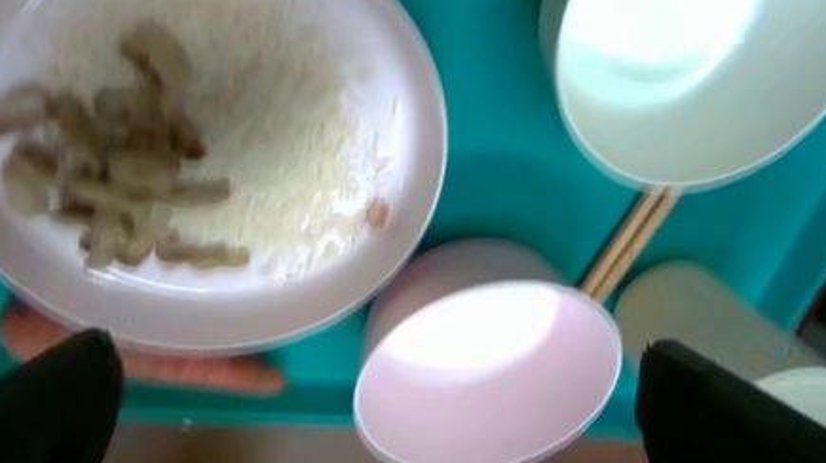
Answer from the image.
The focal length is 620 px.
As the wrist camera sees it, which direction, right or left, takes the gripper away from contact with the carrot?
right
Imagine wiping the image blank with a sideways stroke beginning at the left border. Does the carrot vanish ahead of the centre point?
yes
